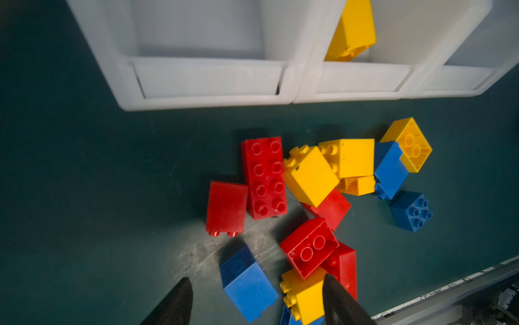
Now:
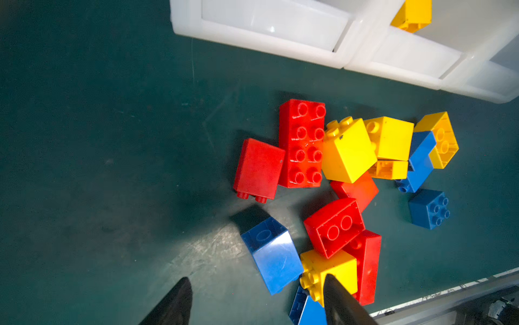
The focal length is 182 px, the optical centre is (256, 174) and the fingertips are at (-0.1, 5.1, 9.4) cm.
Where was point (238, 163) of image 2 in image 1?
[207, 204]
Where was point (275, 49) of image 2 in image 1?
[221, 103]
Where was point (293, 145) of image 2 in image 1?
[254, 181]
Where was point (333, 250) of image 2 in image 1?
[309, 270]
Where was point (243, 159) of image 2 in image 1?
[209, 201]
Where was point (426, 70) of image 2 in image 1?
[378, 87]
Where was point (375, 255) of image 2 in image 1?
[350, 270]
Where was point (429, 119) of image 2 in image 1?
[396, 126]
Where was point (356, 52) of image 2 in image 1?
[299, 90]
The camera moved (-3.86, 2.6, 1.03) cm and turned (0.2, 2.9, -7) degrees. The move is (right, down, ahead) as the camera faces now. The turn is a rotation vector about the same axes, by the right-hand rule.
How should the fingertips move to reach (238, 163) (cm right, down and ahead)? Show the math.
Match in image 1: (207, 204)
Lens distortion: small
With the camera's turn undone = (207, 204) rotated by (-0.2, -2.9, 7) degrees = (194, 198)
Parallax in x = 194 − 238 = -44 px
Pixels from centre = 194 − 256 = -62 px
Depth = (focal length × move right − pixels from centre × move ahead) / parallax = (182 × (-3.86) − (-62) × 1.03) / (-44) = (-702.52 − (-63.86)) / (-44) = -638.66 / (-44) = 14.5 cm
Right of the camera = (x − centre x) × depth / focal length = (238 − 256) × 14.5 / 182 = -1.4 cm
Down from the camera = (y − centre y) × depth / focal length = (163 − 174) × 14.5 / 182 = -0.9 cm
From the fingertips = (right, down, depth) − fingertips = (-1.4, -0.9, 14.5) − (-0.1, 5.1, 9.4) = (-1.3, -6.0, 5.1) cm
Would closing now pinch that exact spot? no
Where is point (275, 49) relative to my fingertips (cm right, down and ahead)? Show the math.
Match in image 1: (221, 103)
Lens distortion: small
With the camera's turn undone = (221, 103) rotated by (-0.2, -2.9, 7) degrees = (220, 99)
Parallax in x = 220 − 275 = -55 px
Pixels from centre = 220 − 256 = -36 px
Depth = (focal length × move right − pixels from centre × move ahead) / parallax = (182 × (-3.86) − (-36) × 1.03) / (-55) = (-702.52 − (-37.08)) / (-55) = -665.44 / (-55) = 12.1 cm
Right of the camera ≈ 1.3 cm
Down from the camera ≈ -7.8 cm
From the fingertips = (right, down, depth) − fingertips = (1.3, -7.8, 12.1) − (-0.1, 5.1, 9.4) = (1.4, -12.9, 2.7) cm
Would closing now pinch that exact spot? no
